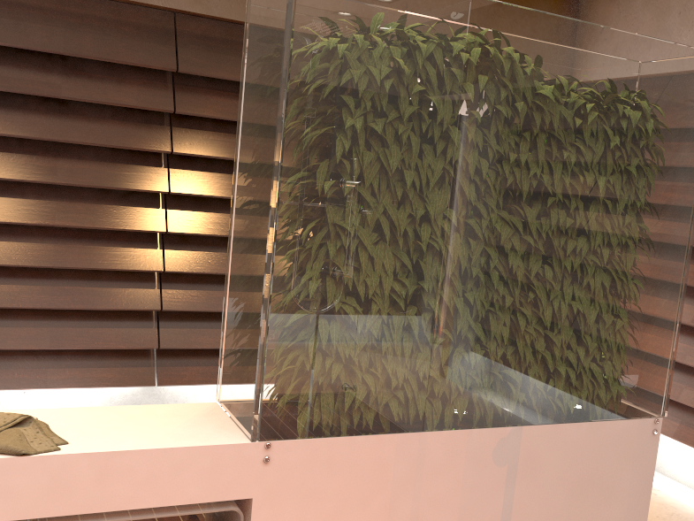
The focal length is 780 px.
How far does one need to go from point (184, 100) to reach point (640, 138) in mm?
2210

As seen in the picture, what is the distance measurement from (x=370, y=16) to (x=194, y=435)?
1.15 m

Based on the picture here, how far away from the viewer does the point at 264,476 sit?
79.7 inches

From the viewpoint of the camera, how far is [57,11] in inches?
141

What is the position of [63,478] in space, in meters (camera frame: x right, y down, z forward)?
(-0.65, 0.50, 1.82)

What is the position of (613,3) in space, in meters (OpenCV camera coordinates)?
(1.50, -1.45, 4.41)

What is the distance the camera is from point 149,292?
384cm

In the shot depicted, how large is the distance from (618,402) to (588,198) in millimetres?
680

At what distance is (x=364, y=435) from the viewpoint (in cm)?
213

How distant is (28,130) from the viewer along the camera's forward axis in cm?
351

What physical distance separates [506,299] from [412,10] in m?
0.84

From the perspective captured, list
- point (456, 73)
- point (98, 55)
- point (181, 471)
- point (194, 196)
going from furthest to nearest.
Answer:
point (194, 196) > point (98, 55) > point (456, 73) > point (181, 471)

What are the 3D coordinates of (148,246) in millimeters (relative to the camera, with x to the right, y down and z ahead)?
(-957, -67, 3825)

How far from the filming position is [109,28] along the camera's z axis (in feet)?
12.0

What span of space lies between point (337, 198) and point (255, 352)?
441mm

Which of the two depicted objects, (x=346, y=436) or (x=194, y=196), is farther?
(x=194, y=196)

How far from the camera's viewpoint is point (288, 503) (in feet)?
6.77

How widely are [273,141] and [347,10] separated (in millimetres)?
370

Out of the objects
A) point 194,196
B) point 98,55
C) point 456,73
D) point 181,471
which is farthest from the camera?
point 194,196

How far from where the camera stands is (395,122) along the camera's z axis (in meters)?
2.04

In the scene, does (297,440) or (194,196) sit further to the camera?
(194,196)

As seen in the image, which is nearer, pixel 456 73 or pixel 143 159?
pixel 456 73

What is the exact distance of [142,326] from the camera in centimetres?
386
